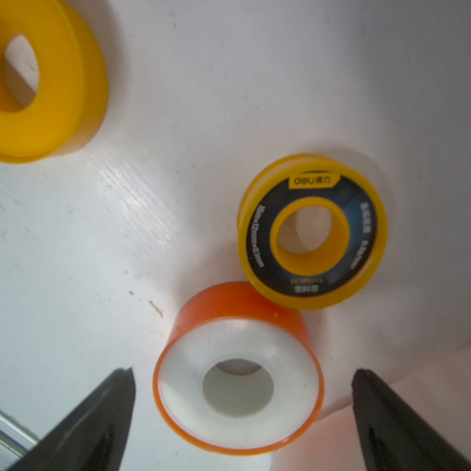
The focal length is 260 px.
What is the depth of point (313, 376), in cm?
10.7
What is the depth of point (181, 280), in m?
0.12
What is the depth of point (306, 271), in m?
0.10
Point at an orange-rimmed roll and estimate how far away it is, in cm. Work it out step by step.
Position in the image: (241, 332)
Endpoints: (170, 335), (315, 417)
Span in pixels = sqrt((315 - 170)^2 + (417 - 335)^2) = 167 px
Physical span: about 7.1 cm
Distance from the camera = focal length * physical span / span in pixels = 260 * 7.1 / 167 = 11.1 cm
